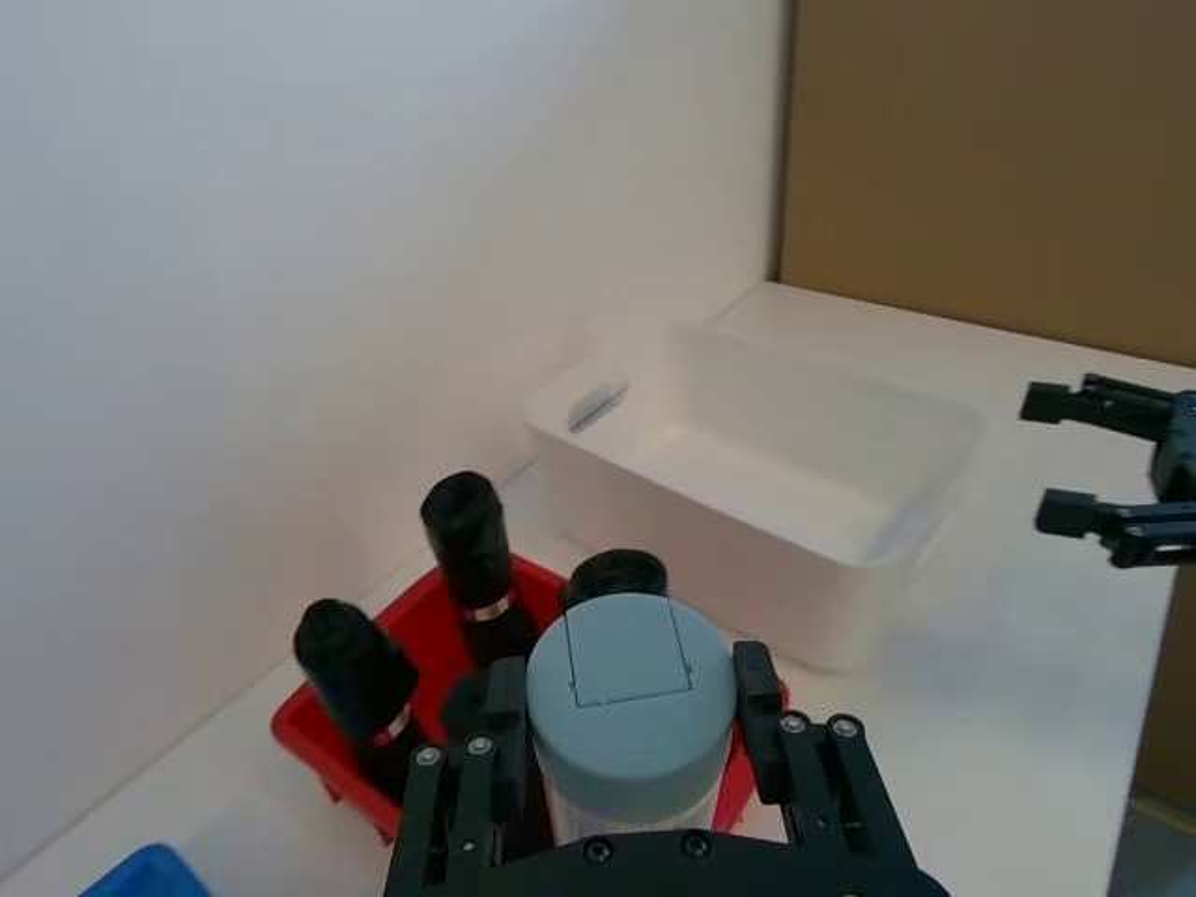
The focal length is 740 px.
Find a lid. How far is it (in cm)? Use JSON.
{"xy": [628, 673], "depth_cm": 17.5}
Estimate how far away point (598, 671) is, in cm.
17.6
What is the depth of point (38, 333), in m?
0.35
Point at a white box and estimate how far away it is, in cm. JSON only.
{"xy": [791, 486], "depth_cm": 63.2}
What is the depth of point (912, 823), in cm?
40.2
